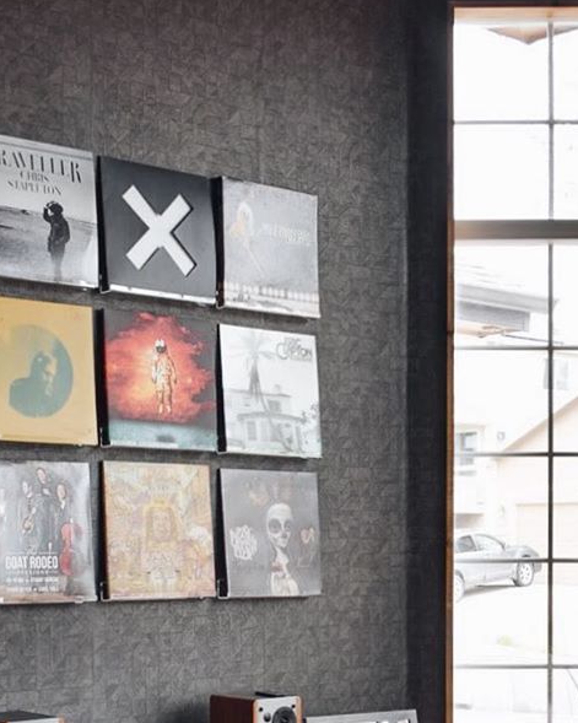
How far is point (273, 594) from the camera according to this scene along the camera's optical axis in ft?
14.6

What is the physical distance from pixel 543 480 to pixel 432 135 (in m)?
1.14

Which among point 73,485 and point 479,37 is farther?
point 479,37

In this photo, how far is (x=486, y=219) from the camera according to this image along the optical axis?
4.93m

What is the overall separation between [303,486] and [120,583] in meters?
0.71

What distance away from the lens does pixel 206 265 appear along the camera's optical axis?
173 inches

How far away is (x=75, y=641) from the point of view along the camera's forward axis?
158 inches

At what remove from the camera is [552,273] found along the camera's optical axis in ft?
16.1

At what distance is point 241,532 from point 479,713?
101 cm

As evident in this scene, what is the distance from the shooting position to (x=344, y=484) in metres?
4.71

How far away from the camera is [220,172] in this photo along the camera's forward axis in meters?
4.51

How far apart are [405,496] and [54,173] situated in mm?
1530

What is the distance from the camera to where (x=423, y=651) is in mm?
4782

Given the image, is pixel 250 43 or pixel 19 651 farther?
pixel 250 43

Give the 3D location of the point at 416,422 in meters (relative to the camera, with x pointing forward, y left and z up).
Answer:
(4.88, -0.40, -0.19)

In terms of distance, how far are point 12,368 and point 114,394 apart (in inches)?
12.5

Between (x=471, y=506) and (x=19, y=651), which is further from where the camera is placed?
(x=471, y=506)

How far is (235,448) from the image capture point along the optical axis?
440 centimetres

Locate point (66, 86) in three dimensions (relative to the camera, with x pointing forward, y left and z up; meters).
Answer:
(4.17, 0.58, 0.71)

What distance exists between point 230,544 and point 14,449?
2.38 feet

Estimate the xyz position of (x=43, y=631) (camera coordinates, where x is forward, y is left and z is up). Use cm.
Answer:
(396, 62, -69)
